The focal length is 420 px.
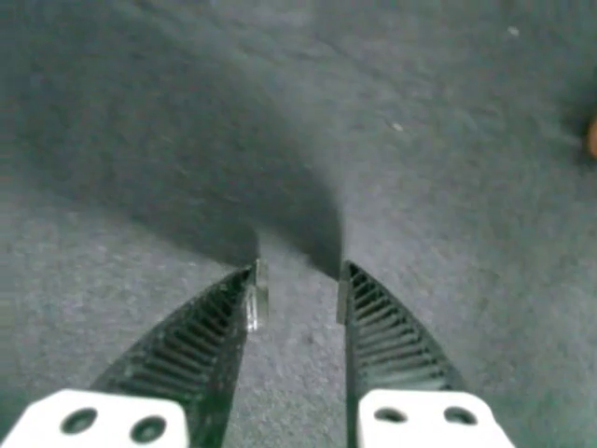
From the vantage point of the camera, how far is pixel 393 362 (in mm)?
85

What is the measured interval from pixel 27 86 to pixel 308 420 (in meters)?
0.13

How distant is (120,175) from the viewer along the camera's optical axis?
116 millimetres

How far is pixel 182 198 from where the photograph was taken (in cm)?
11.8

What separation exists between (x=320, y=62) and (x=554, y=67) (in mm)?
59

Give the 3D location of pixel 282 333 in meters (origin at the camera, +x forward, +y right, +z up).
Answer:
(0.133, -0.002, -0.036)

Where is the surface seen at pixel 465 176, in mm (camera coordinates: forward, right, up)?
(116, 48, 11)

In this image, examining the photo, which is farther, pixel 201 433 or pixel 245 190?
pixel 245 190

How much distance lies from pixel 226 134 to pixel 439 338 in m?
0.09

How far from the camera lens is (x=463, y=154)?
0.11 m

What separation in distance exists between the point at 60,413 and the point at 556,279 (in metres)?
0.13

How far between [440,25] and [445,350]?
9.5cm

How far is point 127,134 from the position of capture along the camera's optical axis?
11.3cm

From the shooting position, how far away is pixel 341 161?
0.12 meters

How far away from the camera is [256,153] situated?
11.4cm

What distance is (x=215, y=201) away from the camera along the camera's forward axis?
0.389 feet

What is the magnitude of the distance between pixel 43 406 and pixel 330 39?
9.8 cm

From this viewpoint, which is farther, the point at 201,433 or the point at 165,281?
the point at 165,281

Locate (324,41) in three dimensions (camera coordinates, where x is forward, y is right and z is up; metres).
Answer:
(0.105, 0.009, 0.044)

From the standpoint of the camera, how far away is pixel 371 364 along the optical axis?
3.33 inches
